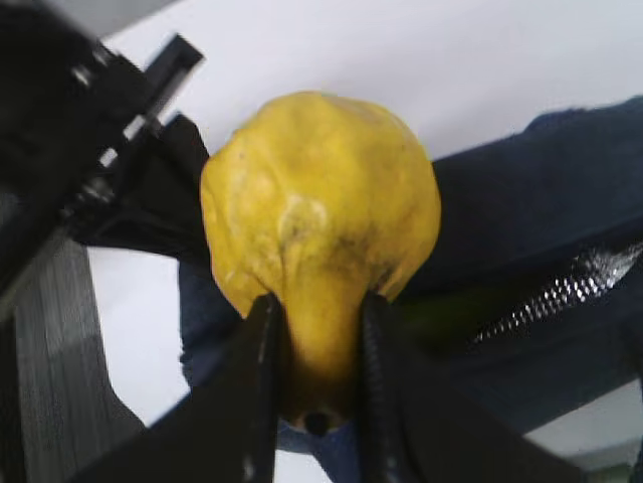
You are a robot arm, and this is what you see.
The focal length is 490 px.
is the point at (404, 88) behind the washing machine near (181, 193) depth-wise not in frame
What's the length of the vector from the point at (363, 295) to the point at (244, 354)? about 3.2 cm
